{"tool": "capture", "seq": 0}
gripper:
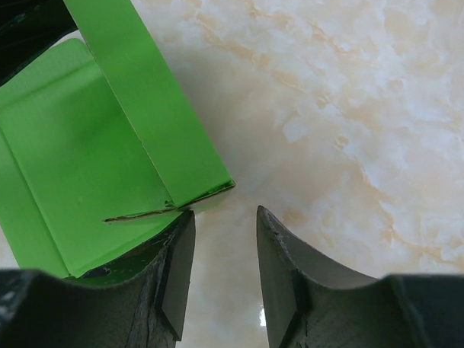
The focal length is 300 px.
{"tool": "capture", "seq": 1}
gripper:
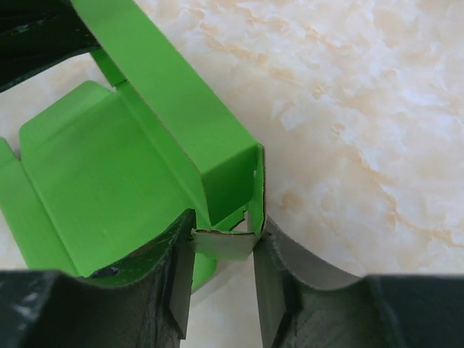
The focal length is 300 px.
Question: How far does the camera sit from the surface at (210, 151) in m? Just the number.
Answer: 0.103

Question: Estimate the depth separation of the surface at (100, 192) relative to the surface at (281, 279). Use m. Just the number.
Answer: 0.121

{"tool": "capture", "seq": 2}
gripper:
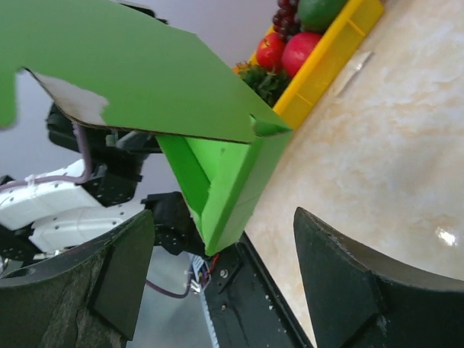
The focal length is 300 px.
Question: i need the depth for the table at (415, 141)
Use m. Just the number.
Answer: 0.312

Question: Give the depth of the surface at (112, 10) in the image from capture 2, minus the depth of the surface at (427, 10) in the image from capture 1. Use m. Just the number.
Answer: -0.051

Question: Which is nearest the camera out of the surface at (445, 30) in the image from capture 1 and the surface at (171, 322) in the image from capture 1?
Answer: surface at (171, 322) in the image from capture 1

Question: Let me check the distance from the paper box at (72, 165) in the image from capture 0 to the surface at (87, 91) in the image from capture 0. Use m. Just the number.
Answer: 0.047

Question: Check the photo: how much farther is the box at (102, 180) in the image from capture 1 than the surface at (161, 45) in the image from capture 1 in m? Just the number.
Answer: 0.083

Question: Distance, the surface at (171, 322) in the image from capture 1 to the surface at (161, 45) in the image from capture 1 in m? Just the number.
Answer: 0.098

